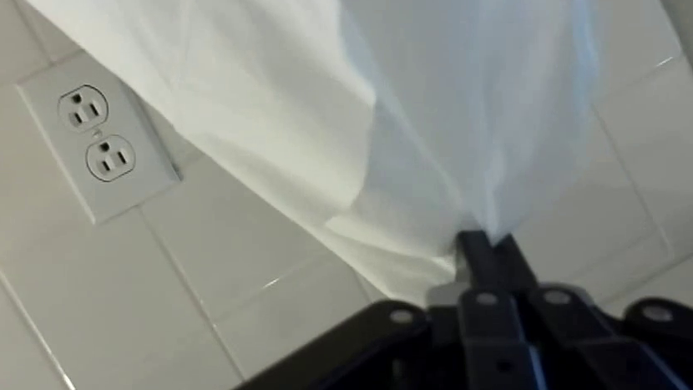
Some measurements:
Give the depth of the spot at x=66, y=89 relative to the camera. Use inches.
17.7 inches.
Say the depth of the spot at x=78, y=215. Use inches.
17.8 inches.
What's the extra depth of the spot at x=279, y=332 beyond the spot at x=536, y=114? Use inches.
11.7 inches.
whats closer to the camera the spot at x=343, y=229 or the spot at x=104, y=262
The spot at x=343, y=229.
